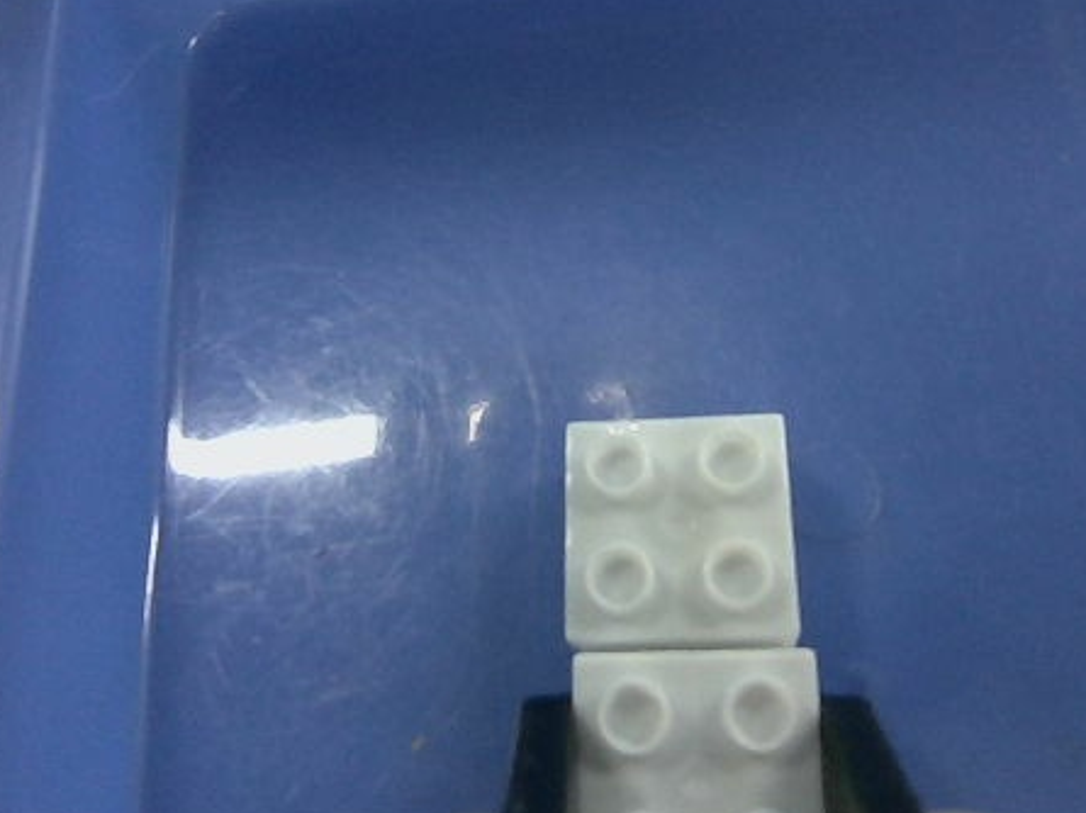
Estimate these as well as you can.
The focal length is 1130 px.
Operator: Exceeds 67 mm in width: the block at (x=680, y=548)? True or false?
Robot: false
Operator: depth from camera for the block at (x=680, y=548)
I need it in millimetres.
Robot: ~157 mm
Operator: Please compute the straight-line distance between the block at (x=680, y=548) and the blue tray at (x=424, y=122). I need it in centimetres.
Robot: ~10 cm
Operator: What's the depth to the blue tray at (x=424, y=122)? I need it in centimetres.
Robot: ~21 cm
